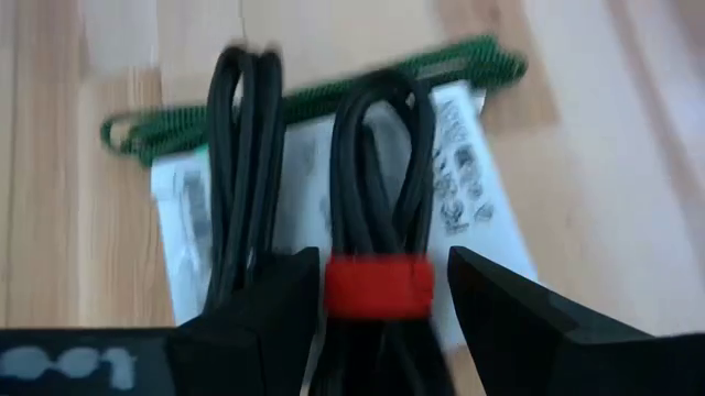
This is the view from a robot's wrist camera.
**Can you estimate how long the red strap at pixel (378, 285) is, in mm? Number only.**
28

